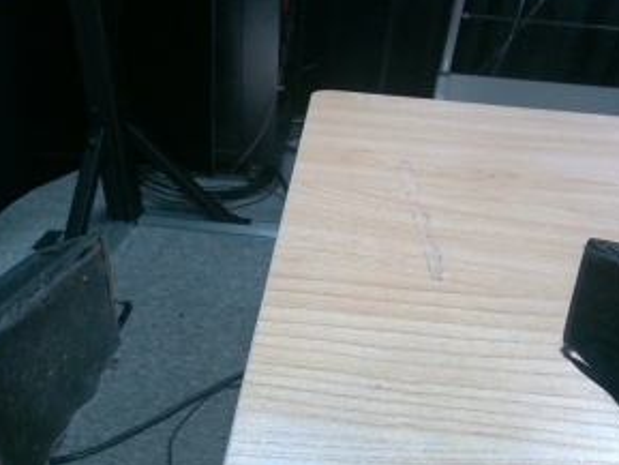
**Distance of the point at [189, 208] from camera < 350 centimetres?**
yes

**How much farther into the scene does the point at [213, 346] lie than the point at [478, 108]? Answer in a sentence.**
My estimate is 57.0 centimetres.

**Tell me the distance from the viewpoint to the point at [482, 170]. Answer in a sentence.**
The point at [482, 170] sits about 35.3 centimetres away.

